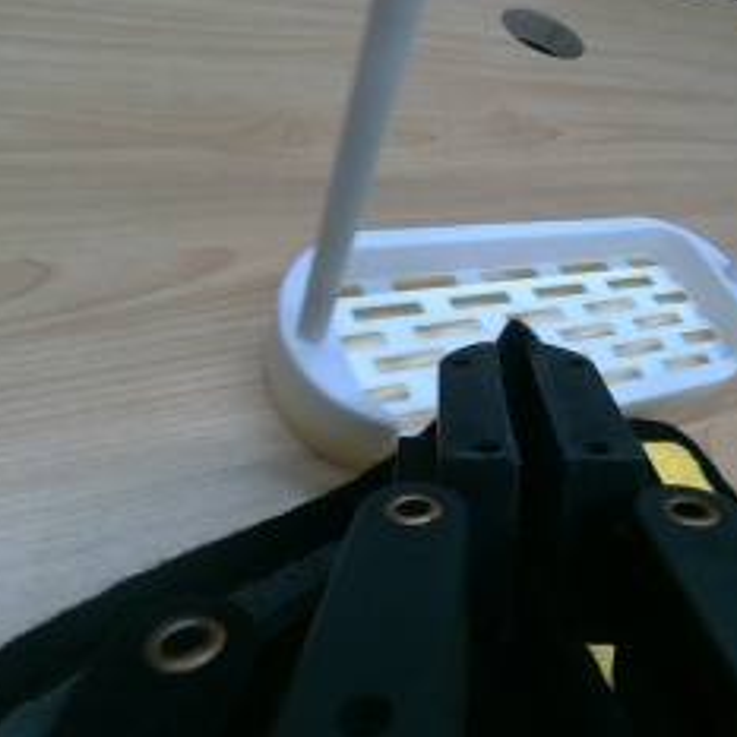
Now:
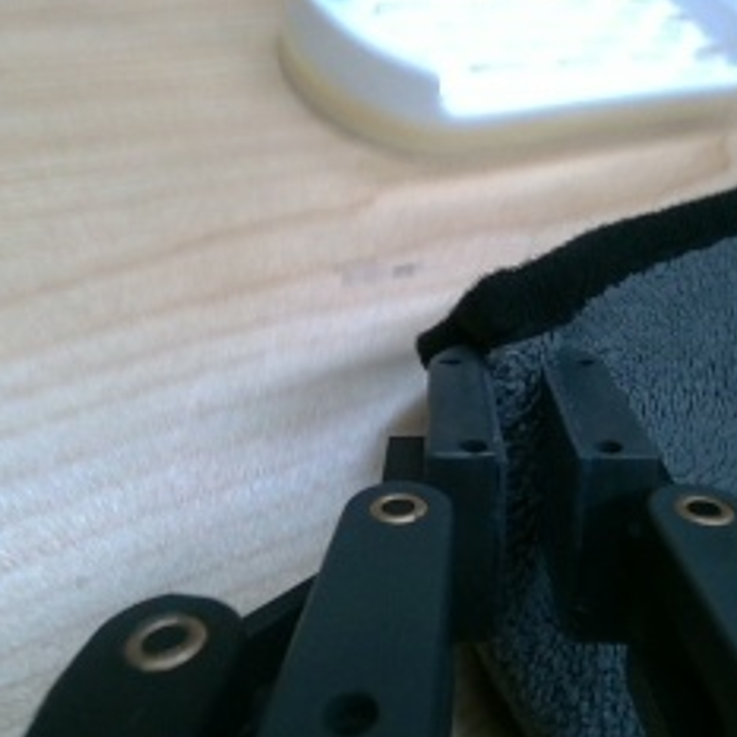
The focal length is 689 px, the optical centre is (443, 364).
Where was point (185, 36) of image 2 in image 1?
[181, 344]
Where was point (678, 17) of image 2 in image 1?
[675, 297]
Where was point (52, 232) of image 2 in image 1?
[11, 592]
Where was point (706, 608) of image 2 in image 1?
on the gripper
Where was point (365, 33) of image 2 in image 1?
[332, 388]
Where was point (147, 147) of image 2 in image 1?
[120, 482]
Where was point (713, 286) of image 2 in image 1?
hidden
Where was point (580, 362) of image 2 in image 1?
on the gripper
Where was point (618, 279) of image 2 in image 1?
hidden
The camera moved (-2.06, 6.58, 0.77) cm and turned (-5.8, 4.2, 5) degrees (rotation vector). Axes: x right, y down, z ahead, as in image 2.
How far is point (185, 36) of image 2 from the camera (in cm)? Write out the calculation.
Same point in image 1: (181, 344)
Lens distortion: small
Corrected for the turn = (181, 344) rotated by (5.8, -4.2, -5) degrees = (116, 298)
Shift in y = 298 − 36 = 262 px
Pixels from centre = 298 − 364 = -66 px
Depth = (focal length × move down − pixels from centre × move ahead) ÷ shift = (689 × 6.58 − (-66) × 0.77) ÷ 262 = (4533.62 − (-50.82)) ÷ 262 = 4584.44 ÷ 262 = 17.5 cm
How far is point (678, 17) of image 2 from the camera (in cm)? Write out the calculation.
Same point in image 1: (675, 297)
Lens distortion: small
Corrected for the turn = (675, 297) rotated by (5.8, -4.2, -5) degrees = (614, 210)
Shift in y = 210 − 17 = 193 px
Pixels from centre = 210 − 364 = -154 px
Depth = (focal length × move down − pixels from centre × move ahead) ÷ shift = (689 × 6.58 − (-154) × 0.77) ÷ 193 = (4533.62 − (-118.58)) ÷ 193 = 4652.2 ÷ 193 = 24.1 cm
